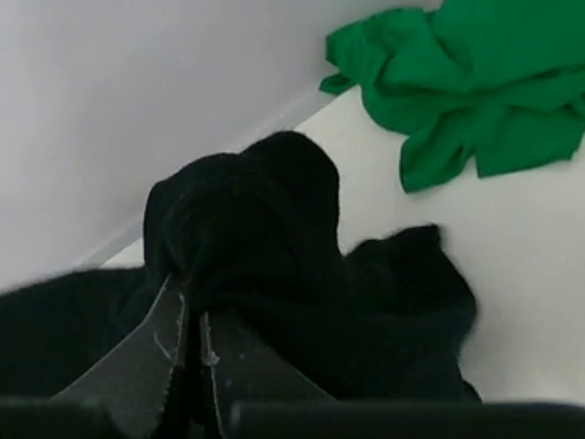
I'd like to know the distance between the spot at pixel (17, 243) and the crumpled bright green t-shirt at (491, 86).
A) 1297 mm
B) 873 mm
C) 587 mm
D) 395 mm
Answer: C)
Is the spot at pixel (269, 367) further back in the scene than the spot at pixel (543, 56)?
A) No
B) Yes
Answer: A)
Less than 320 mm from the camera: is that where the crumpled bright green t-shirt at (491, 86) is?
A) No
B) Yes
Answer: A)
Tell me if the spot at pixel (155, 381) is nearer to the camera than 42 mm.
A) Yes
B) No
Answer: B)
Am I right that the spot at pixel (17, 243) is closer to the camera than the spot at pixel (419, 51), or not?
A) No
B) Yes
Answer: A)
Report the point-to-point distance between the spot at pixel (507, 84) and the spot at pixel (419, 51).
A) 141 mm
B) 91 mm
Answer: B)
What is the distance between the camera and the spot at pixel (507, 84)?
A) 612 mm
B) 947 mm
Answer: A)
